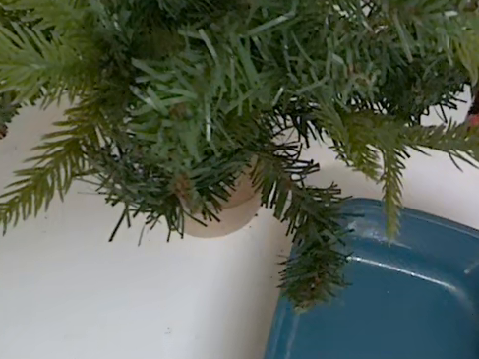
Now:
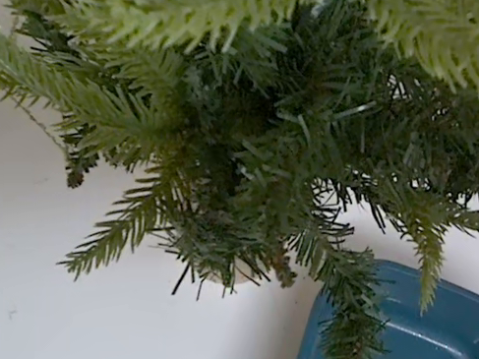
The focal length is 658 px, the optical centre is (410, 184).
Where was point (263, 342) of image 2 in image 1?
[250, 293]
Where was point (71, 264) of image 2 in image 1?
out of view
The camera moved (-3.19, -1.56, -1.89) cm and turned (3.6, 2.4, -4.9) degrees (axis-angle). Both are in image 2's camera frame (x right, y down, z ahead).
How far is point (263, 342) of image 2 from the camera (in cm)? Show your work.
Match in image 1: (250, 293)
Lens distortion: small, but non-square pixels can throw off triangulation
Estimated depth ~ 45.5 cm
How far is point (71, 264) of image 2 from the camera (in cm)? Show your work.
Match in image 1: out of view, so can't triangulate
Estimated depth ~ 24.6 cm
